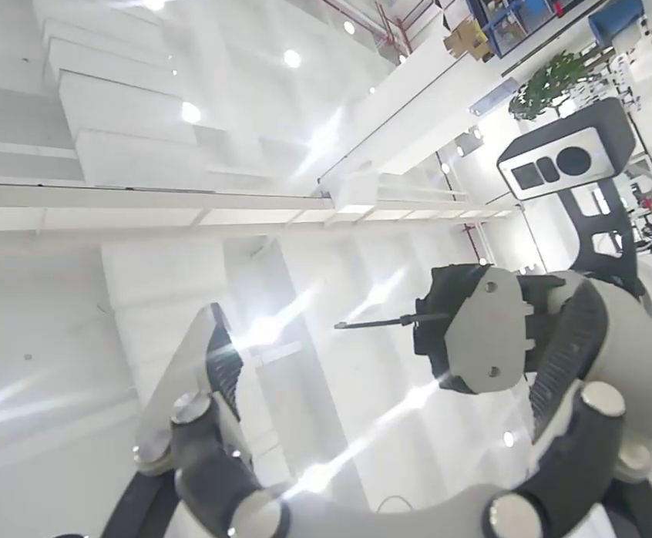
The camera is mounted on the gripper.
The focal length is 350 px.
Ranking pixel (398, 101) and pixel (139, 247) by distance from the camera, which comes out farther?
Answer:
pixel (398, 101)
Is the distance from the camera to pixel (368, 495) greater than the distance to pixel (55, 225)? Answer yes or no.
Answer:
yes
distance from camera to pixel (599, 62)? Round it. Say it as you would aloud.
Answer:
four hundred twenty-seven centimetres
